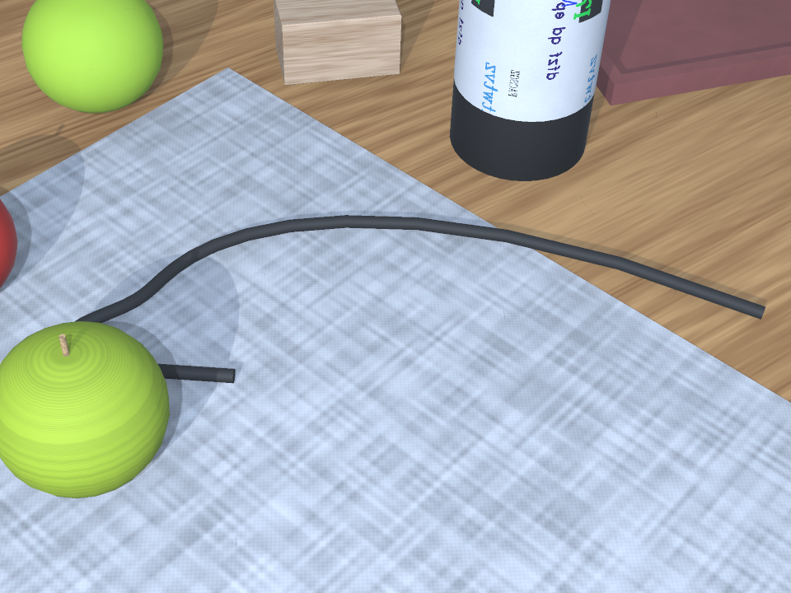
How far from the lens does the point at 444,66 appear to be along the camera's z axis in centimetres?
74.4

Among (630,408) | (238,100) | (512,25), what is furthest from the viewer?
(238,100)

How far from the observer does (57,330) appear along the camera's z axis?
498mm

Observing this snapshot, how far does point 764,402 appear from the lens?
1.858 ft

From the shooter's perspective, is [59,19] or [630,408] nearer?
[630,408]

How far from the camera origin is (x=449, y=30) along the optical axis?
30.34 inches

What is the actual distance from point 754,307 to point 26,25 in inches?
15.95

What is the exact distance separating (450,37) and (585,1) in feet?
0.583

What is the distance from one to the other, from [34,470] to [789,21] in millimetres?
545

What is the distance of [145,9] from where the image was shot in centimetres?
67.6

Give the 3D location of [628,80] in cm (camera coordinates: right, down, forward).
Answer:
(13.3, -12.4, 71.4)

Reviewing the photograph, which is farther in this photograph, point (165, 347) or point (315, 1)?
point (315, 1)

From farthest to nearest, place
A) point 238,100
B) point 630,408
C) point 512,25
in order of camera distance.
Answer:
point 238,100 > point 512,25 > point 630,408

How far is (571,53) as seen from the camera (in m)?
0.618

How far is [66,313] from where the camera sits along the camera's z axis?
0.593m

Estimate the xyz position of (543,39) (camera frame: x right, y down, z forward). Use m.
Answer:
(0.072, -0.125, 0.608)

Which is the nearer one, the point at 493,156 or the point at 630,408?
the point at 630,408

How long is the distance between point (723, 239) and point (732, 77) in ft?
0.453

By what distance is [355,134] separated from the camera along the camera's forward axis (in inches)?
27.40

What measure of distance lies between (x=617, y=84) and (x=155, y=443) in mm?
355

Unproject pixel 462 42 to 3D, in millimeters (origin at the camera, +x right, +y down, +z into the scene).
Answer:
(34, -130, 638)

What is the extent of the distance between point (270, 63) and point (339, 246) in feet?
0.540

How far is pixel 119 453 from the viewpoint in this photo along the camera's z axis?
486mm
